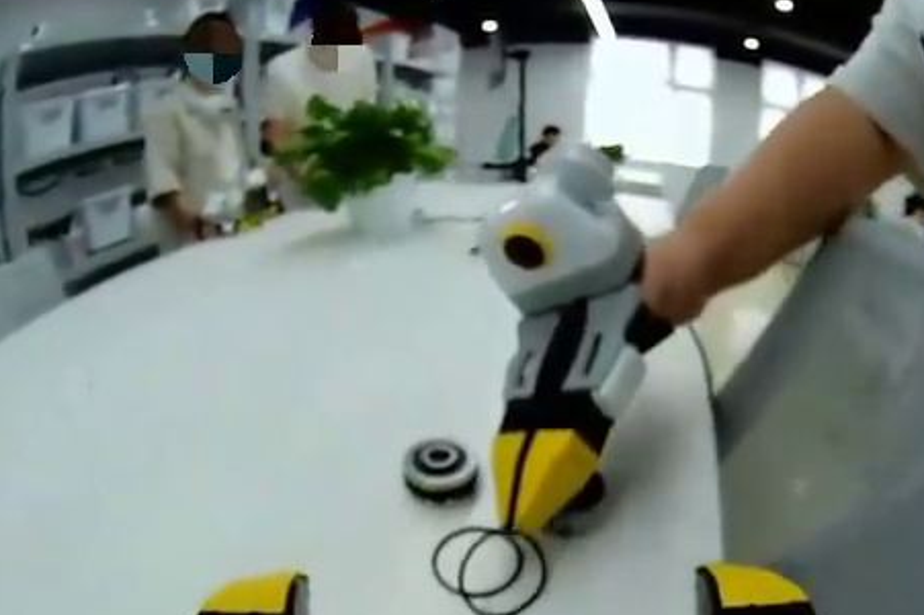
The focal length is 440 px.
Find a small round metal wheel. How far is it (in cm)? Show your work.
Pixel: (439, 474)
Edges: (404, 471), (478, 471)
Apparent size = 478 - 404 = 74 px
Real size ~ 4.0 cm
Depth = focal length * real size / apparent size = 440 * 4.0 / 74 = 23.8 cm
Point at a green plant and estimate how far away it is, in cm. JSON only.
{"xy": [349, 152], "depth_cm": 71.7}
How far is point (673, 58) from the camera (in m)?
3.473
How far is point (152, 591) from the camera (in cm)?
15.5
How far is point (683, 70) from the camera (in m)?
3.492
